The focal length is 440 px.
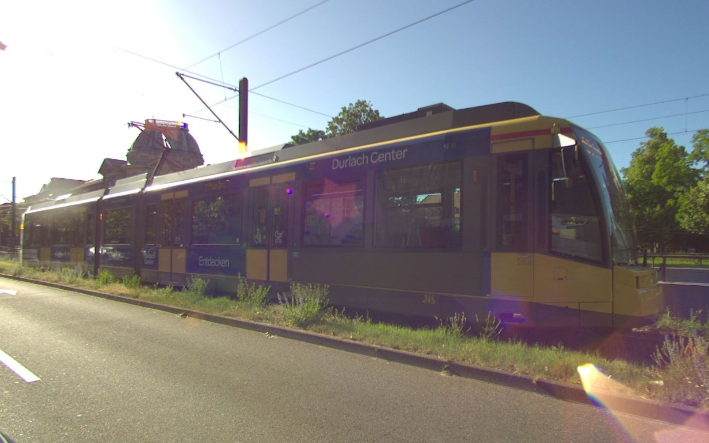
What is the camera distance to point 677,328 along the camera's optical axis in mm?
6513

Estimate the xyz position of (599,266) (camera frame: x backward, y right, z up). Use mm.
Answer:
(-5781, 3257, -575)

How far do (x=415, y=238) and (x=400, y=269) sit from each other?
3.06ft

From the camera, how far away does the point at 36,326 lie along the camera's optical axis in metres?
8.01

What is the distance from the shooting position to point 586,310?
17.6 feet

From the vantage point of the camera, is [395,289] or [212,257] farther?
[212,257]

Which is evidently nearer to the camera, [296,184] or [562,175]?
[562,175]

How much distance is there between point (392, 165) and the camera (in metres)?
6.95

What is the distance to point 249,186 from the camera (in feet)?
31.1

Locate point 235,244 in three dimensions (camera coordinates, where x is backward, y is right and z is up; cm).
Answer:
(-988, -265, -49)

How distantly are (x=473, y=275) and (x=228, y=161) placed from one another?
6908 millimetres

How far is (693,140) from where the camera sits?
56.1m

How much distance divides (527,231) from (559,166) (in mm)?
1777

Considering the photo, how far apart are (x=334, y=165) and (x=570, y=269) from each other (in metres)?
4.18

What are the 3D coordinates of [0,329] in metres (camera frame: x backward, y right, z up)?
(-7.84, -6.20, -1.85)

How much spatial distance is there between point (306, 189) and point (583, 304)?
5.88m

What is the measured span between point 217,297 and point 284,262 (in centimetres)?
271

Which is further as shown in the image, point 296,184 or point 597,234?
point 296,184

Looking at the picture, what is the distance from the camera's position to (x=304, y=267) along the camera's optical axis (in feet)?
26.9

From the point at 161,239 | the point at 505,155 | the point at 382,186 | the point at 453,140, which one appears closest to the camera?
the point at 505,155

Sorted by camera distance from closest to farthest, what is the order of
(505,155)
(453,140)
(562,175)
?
(505,155), (453,140), (562,175)

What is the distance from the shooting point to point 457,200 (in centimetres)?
629

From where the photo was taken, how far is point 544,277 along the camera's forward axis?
5604 millimetres
